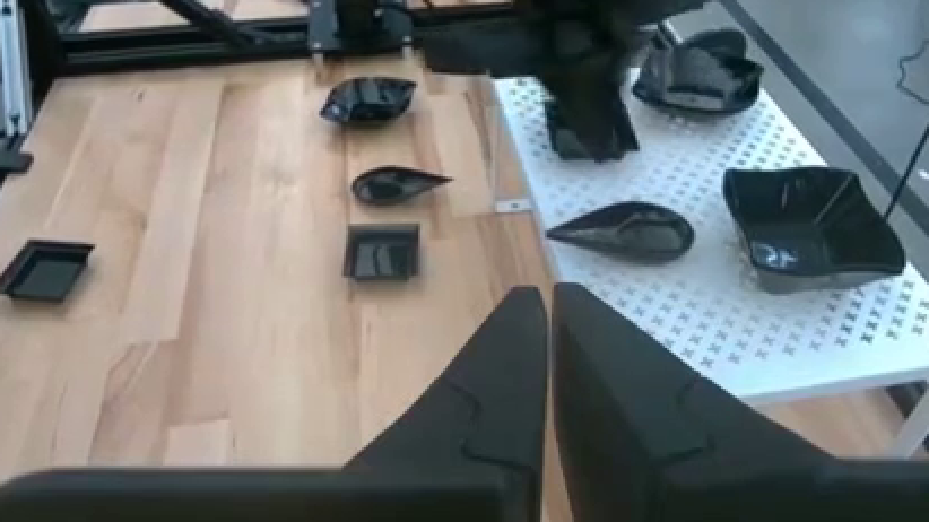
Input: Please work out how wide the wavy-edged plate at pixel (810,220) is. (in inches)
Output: approximately 3.3 in
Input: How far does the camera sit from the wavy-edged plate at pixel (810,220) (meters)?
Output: approximately 0.442 m
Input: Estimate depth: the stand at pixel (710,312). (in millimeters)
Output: approximately 421 mm
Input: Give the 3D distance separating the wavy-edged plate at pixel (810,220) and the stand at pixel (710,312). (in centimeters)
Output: approximately 8.8 cm
